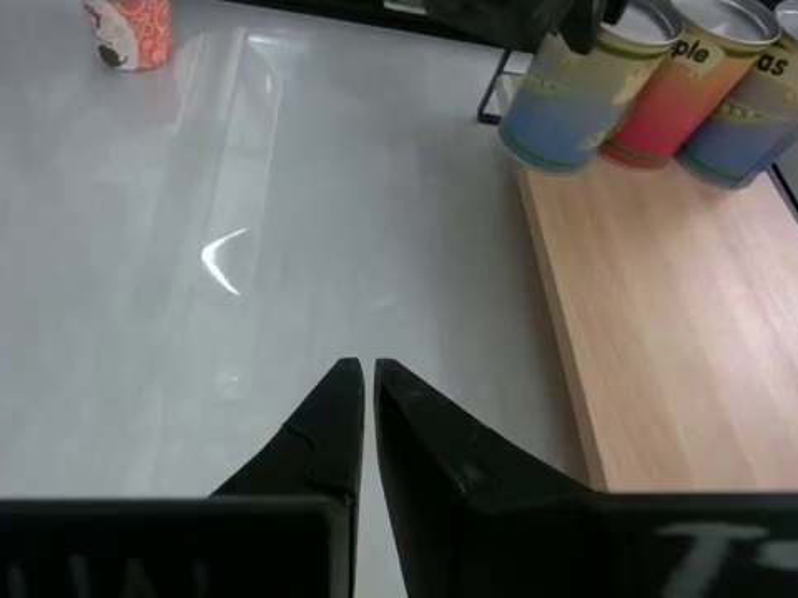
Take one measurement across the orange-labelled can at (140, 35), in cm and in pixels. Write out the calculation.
Actual span ≈ 5.5 cm
Edges: (95, 35), (170, 35)
Span in pixels = 170 - 95 = 75 px
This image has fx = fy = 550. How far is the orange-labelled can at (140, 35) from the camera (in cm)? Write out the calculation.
Depth = focal length * actual span / span in pixels = 550 * 5.5 / 75 = 40.3 cm
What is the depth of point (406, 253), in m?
0.369
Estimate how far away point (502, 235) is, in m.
0.391
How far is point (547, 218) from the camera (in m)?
0.345
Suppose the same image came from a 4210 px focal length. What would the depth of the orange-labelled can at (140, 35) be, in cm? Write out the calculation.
Depth = focal length * actual span / span in pixels = 4210 * 5.5 / 75 = 308.7 cm
